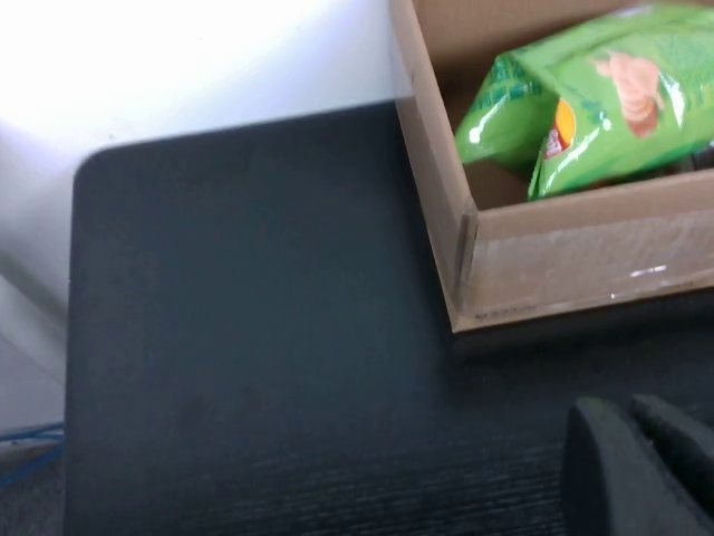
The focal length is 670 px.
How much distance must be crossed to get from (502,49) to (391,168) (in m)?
0.121

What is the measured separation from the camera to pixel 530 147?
40.4cm

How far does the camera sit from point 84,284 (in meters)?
0.505

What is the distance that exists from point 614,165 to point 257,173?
288 mm

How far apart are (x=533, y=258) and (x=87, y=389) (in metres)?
0.307

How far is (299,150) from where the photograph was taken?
0.554 metres

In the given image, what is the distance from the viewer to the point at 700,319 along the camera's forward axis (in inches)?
17.78

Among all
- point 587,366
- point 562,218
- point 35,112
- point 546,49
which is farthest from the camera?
point 35,112

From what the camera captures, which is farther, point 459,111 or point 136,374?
point 459,111

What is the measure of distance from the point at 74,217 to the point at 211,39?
179 mm

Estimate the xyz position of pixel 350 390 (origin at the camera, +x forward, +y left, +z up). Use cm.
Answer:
(44.5, 0.1, -7.5)

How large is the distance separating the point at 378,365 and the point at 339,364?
1.04 inches

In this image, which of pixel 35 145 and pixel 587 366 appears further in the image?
pixel 35 145

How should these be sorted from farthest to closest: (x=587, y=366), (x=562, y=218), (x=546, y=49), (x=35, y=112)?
1. (x=35, y=112)
2. (x=587, y=366)
3. (x=546, y=49)
4. (x=562, y=218)

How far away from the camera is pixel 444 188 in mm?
368

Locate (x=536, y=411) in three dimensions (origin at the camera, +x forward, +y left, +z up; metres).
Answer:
(0.429, -0.116, -0.085)

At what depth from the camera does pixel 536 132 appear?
0.397 meters

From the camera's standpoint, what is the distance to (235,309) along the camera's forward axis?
483 millimetres

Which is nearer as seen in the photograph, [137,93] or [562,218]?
[562,218]

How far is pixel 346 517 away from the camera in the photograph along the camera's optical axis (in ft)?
1.328

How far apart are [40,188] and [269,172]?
8.24 inches

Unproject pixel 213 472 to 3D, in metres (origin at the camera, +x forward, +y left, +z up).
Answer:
(0.425, 0.087, -0.123)

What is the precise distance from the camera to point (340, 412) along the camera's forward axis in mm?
438
